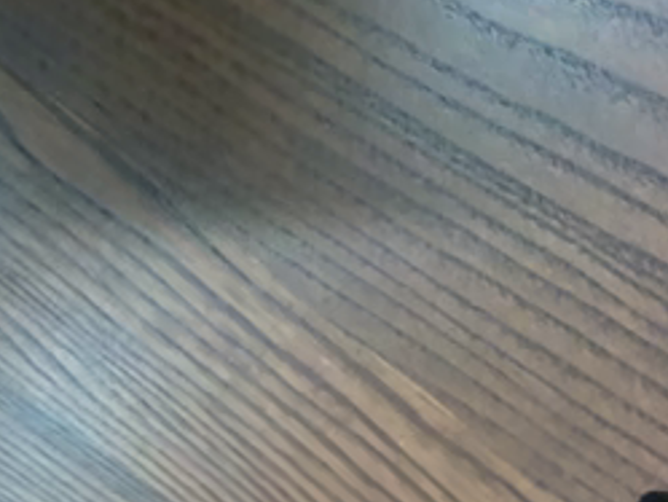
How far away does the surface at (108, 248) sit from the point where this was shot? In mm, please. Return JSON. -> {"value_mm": 208}
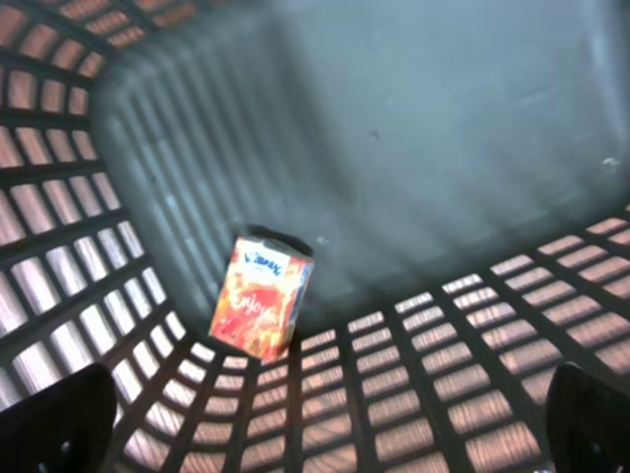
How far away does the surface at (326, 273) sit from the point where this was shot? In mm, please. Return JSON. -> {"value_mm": 317}
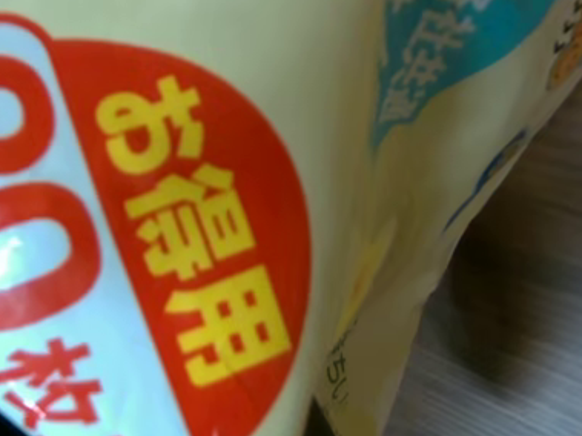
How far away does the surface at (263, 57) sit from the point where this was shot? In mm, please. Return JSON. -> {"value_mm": 66}
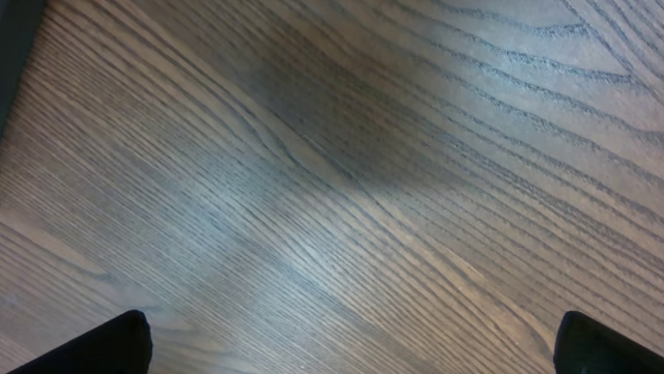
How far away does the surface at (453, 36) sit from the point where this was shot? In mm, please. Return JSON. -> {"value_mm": 173}
